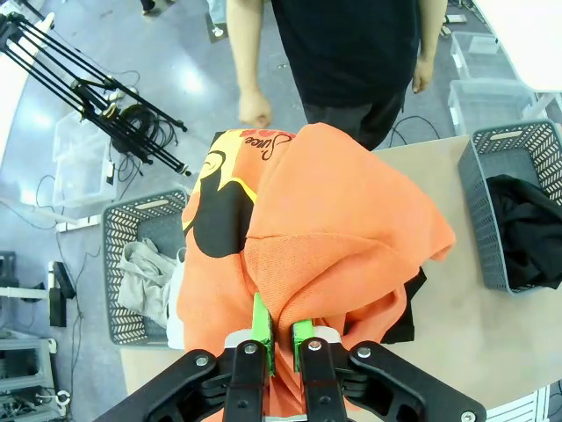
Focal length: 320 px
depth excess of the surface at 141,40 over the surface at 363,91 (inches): 60
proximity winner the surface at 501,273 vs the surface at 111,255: surface at 501,273
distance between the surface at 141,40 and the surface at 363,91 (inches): 92
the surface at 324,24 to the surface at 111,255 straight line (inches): 25
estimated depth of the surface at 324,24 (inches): 20
